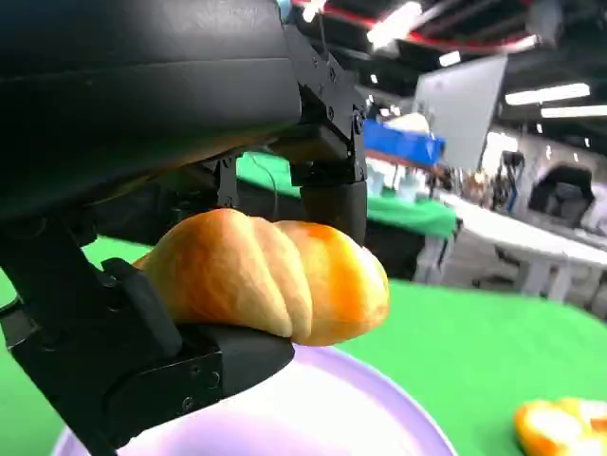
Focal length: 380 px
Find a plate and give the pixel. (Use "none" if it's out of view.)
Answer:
332,418
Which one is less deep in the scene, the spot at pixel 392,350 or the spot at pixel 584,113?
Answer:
spot at pixel 392,350
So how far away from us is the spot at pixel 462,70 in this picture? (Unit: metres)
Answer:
1.24
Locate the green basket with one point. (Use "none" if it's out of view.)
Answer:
none
